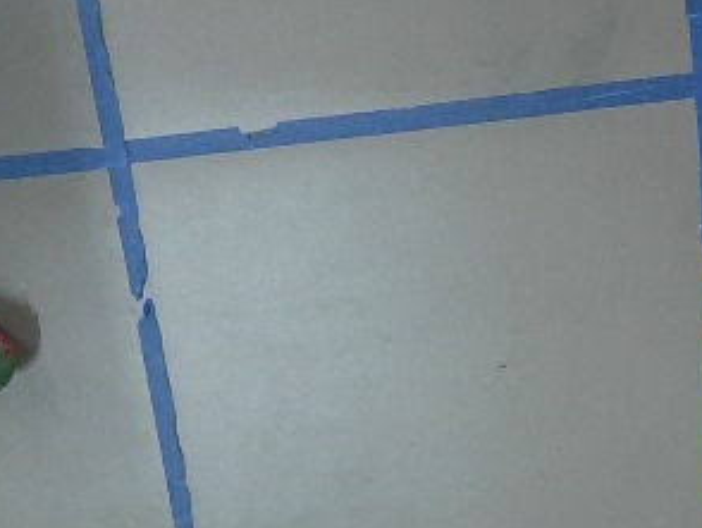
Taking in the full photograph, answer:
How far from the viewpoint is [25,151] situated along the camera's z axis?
0.484m

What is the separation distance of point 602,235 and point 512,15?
0.314 feet

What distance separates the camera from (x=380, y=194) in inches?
18.04

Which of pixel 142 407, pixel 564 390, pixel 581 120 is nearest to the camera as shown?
pixel 581 120

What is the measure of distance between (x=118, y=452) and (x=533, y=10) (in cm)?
26.6

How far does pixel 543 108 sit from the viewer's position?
43.7 cm

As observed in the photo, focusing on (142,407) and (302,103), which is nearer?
(302,103)

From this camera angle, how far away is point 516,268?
45.5 centimetres

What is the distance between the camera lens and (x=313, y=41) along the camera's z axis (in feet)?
1.473

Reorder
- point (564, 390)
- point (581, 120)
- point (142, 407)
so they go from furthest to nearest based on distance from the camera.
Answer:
1. point (142, 407)
2. point (564, 390)
3. point (581, 120)

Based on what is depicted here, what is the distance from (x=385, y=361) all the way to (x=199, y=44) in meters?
0.153

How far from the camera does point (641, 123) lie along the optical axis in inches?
16.96

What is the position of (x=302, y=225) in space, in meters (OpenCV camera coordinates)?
(-0.020, -0.016, 0.468)

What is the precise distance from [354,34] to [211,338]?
0.474 feet

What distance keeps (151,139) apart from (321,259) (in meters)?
0.086

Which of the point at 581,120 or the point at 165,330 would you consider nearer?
the point at 581,120

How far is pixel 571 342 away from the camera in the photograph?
45.7 cm

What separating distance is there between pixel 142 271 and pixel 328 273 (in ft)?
0.265

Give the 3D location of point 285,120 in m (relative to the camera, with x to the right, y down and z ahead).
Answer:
(-0.027, -0.059, 0.459)

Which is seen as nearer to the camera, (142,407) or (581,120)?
(581,120)

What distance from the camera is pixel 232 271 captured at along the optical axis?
479 millimetres

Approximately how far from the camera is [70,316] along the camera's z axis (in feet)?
1.635

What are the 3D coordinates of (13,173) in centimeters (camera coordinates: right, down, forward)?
(-14.2, -3.9, 48.7)
